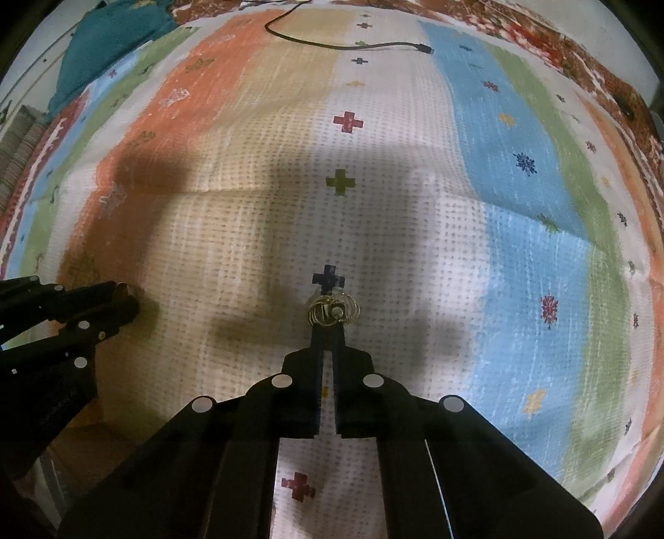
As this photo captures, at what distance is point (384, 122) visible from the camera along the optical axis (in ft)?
0.51

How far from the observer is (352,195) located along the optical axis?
13.8 cm

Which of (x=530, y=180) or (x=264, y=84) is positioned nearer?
(x=530, y=180)

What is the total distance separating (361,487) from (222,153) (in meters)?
0.22

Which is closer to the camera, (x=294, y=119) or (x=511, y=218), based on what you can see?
(x=511, y=218)

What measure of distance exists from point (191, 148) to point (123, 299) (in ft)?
0.39

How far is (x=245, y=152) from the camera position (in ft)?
0.50

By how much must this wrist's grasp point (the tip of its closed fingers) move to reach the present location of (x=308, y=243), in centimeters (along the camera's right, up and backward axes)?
(-1.3, 5.1, -0.5)

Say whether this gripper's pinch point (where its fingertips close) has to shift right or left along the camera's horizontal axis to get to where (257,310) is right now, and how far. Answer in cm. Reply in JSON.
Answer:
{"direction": "left", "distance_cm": 3.9}

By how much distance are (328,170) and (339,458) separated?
0.517ft

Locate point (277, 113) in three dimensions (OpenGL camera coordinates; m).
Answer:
(-0.040, 0.118, -0.162)

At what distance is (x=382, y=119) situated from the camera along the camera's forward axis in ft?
0.52

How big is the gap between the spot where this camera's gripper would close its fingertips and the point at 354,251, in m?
0.05

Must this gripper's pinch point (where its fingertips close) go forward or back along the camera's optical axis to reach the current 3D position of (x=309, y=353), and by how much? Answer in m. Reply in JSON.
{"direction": "back", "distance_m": 0.033}

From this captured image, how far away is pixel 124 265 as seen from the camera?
0.13 metres

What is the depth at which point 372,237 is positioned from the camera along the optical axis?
131mm

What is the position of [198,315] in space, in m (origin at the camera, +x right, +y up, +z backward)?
(-0.073, -0.024, -0.126)

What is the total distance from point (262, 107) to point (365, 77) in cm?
9.5

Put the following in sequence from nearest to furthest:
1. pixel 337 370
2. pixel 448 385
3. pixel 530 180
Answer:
pixel 337 370 → pixel 448 385 → pixel 530 180

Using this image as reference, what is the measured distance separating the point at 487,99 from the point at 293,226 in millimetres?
227

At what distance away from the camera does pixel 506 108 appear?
169mm

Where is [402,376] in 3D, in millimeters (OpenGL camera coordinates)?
(34, -50, -112)

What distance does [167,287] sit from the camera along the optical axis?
130 millimetres

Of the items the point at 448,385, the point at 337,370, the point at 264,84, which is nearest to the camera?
the point at 337,370

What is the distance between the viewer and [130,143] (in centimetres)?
16.4

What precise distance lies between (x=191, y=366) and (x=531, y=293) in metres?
0.20
